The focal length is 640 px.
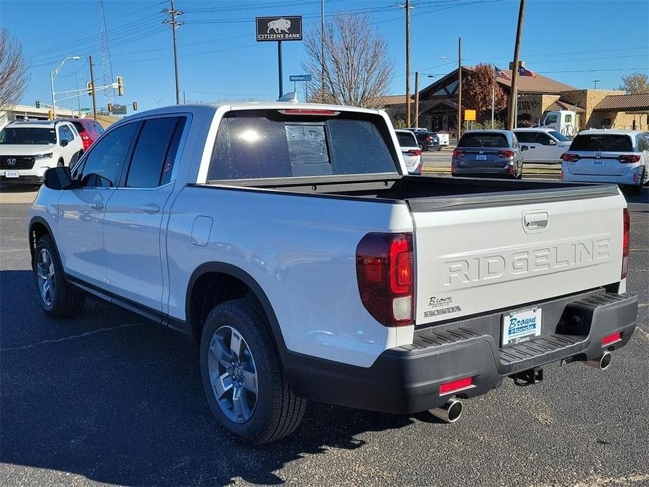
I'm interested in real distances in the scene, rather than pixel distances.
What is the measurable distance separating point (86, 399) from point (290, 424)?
162 cm

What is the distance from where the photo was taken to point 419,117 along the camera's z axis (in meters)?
69.8

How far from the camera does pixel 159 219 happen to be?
4.16 m

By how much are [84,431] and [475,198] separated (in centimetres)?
263

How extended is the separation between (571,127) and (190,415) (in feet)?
151

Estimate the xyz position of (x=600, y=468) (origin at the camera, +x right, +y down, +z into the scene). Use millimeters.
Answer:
(1445, 1175, 3346)

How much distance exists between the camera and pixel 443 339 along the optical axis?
296cm

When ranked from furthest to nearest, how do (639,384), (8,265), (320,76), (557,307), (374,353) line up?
(320,76) → (8,265) → (639,384) → (557,307) → (374,353)

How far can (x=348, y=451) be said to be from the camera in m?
3.56

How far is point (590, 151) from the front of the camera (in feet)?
52.6

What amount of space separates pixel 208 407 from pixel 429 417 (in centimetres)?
141

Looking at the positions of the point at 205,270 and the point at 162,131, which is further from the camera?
the point at 162,131

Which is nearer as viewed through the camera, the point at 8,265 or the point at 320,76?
the point at 8,265

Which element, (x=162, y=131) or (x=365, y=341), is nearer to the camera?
(x=365, y=341)

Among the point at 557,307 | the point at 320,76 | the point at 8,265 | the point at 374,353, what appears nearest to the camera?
the point at 374,353

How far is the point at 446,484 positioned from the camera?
3.20 metres

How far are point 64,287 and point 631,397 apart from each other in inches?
186

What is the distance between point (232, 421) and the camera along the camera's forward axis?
3.65 metres

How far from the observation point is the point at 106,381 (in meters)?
4.57

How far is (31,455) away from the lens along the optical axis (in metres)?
3.54

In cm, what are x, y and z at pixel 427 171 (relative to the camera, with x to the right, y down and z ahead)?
(428, -298, 2655)

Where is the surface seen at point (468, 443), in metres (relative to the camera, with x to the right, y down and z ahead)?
(0.82, 1.14, 3.63)

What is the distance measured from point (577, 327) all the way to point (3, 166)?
17965 mm
